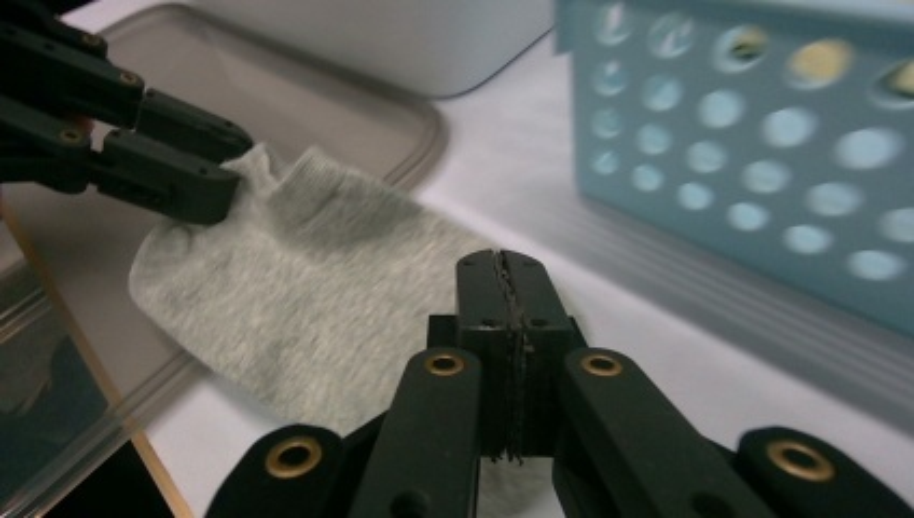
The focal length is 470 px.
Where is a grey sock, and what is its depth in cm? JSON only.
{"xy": [296, 290], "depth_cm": 15.3}
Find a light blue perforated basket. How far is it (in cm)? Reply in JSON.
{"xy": [744, 98], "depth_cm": 10.7}
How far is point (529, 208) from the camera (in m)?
0.175
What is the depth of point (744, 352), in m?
0.128
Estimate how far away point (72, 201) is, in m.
0.227
